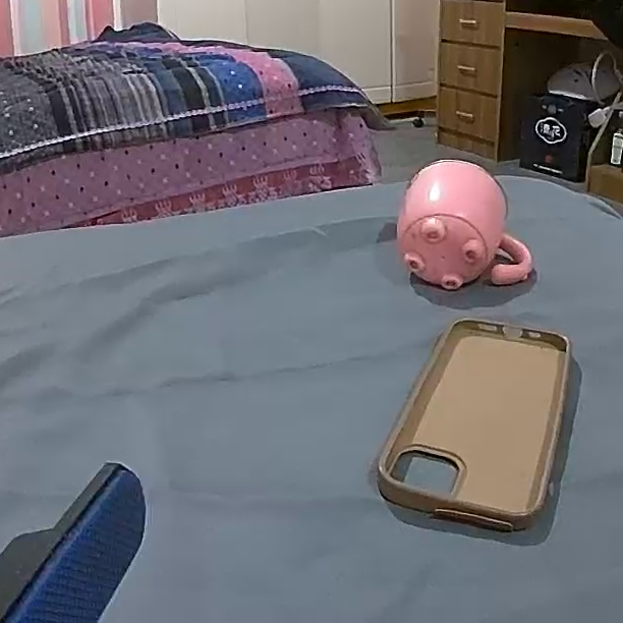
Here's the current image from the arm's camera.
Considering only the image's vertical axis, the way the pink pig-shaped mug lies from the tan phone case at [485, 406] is up.
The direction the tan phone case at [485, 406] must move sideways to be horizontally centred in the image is left.
